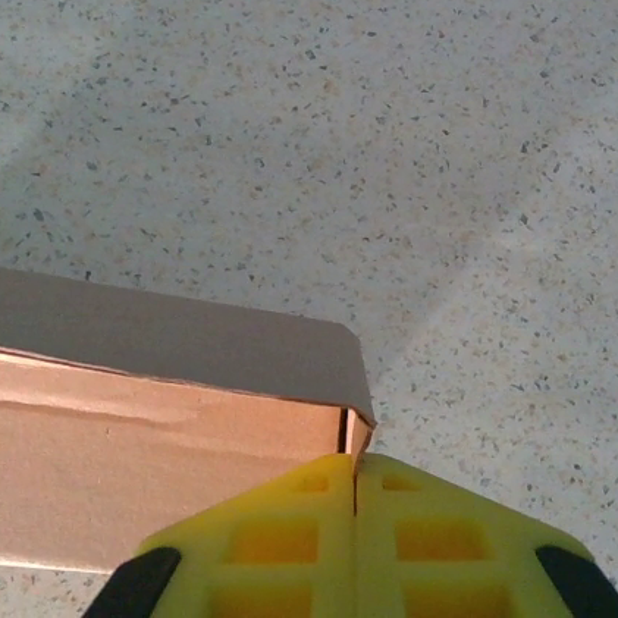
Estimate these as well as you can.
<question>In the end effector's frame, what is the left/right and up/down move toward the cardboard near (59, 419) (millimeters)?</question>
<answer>Needs 55 mm to the left and 1 mm up to point at the cardboard.</answer>
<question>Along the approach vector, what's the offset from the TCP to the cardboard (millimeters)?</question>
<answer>I'd say 14 mm.</answer>
